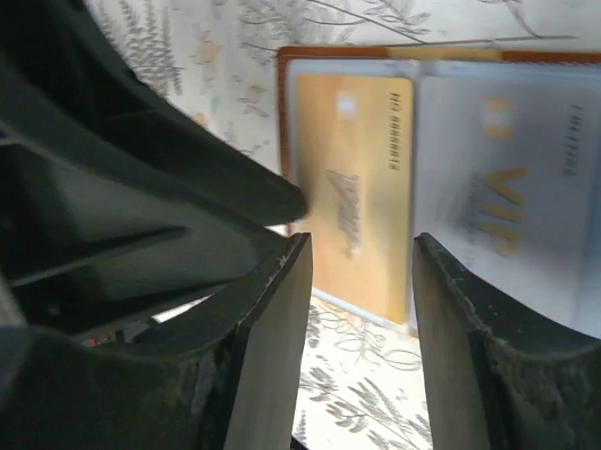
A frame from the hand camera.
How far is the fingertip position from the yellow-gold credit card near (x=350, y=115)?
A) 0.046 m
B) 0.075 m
A
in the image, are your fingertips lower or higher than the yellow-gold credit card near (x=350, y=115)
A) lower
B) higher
A
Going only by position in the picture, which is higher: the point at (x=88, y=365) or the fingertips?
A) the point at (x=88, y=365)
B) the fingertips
B
